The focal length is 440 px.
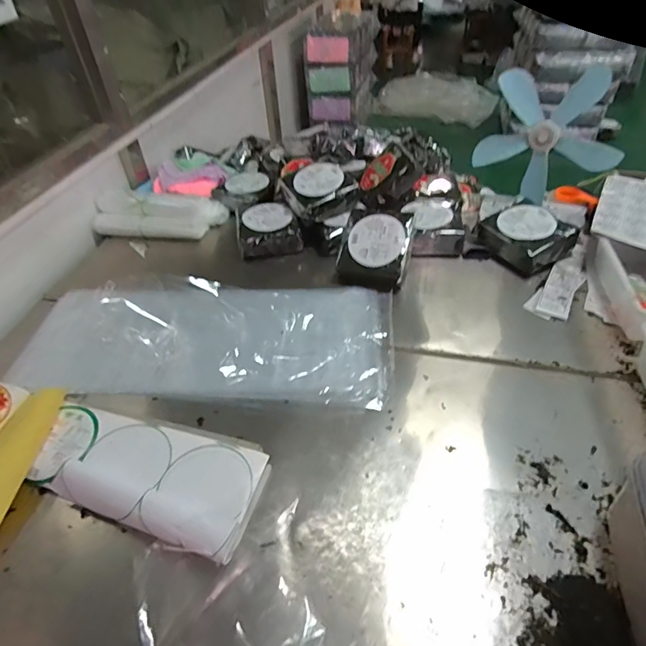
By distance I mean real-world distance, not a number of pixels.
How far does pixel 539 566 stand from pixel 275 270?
97.7 cm

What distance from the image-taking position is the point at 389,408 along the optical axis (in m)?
0.917

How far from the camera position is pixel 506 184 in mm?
2559

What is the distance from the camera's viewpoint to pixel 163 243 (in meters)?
1.414

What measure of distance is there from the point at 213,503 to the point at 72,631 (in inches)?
11.80

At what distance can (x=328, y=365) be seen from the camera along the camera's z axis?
1.008m

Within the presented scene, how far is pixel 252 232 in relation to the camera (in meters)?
1.319

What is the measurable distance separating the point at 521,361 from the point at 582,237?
1.663 ft

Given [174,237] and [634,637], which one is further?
[174,237]

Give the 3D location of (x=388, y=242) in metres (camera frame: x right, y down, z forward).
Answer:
(0.174, -0.214, 1.178)

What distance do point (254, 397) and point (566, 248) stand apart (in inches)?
36.85

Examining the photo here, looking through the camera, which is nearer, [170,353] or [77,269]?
[170,353]

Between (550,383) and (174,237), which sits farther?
(174,237)

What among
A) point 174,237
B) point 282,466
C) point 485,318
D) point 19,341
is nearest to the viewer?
point 282,466

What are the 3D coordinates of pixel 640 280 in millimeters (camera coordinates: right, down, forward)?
(806, -109, 1129)

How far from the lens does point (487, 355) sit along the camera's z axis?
1.015m

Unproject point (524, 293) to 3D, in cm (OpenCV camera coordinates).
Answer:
(52.5, -7.6, 115.9)

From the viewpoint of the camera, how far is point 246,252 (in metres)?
1.326

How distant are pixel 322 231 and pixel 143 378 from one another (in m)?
0.651

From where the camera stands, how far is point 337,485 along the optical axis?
0.802 meters

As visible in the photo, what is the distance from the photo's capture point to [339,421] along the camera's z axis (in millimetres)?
900

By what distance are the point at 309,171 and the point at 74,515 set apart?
106.5 cm

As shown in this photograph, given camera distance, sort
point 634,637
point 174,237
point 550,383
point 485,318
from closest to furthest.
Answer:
point 634,637, point 550,383, point 485,318, point 174,237
